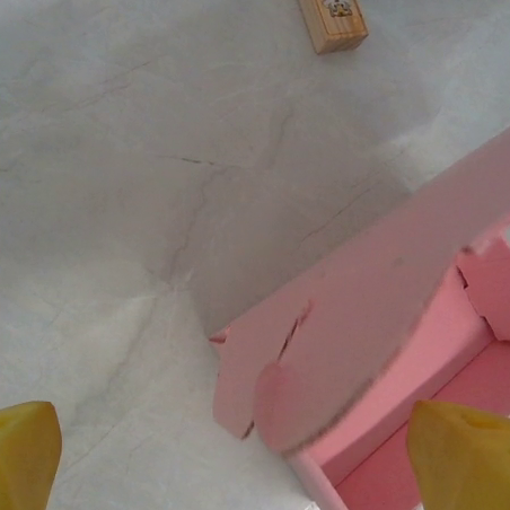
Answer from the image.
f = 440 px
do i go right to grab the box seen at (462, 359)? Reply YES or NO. YES
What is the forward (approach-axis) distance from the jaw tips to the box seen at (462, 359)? 0.136 meters
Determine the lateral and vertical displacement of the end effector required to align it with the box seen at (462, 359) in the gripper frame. 0.135 meters right; 0.092 meters down
